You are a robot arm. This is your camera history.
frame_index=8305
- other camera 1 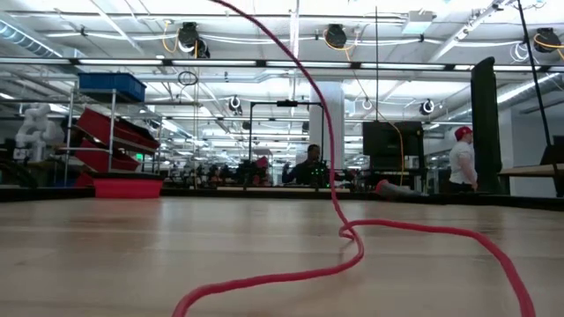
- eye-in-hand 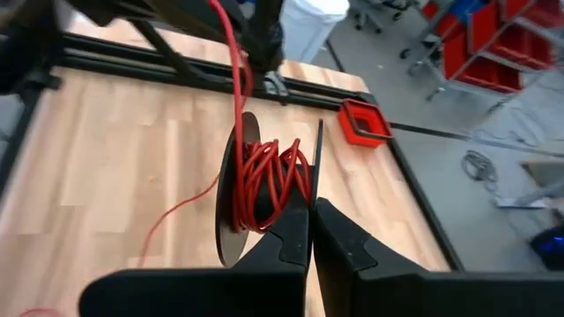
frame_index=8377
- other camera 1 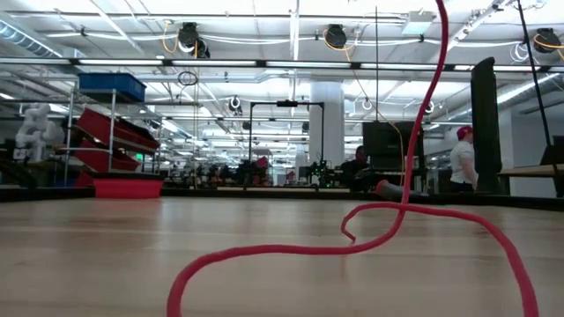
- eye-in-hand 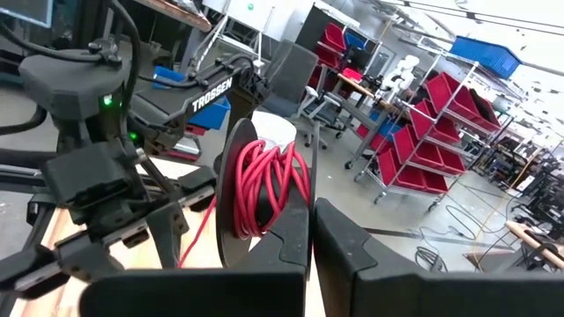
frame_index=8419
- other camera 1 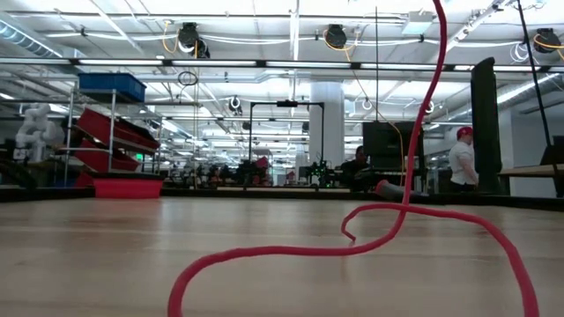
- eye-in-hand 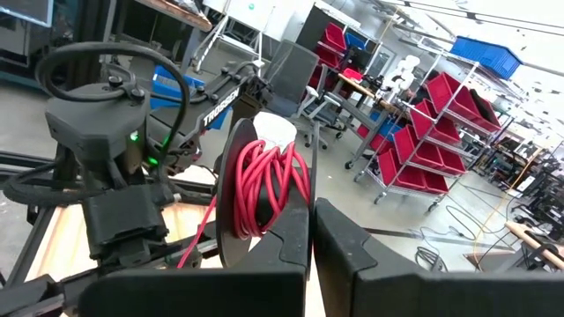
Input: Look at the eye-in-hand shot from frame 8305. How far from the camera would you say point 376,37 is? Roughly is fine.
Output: 11 feet
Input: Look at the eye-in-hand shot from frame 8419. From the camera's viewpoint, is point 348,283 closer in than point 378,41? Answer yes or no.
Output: Yes
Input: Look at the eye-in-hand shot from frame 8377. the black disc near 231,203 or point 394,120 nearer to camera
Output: The black disc near 231,203
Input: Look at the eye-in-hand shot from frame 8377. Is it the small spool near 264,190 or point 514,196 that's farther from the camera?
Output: Point 514,196
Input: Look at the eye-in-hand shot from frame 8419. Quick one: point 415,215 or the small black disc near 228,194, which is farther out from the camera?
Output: Point 415,215
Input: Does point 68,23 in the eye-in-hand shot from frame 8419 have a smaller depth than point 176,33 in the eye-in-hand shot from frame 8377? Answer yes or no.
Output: Yes
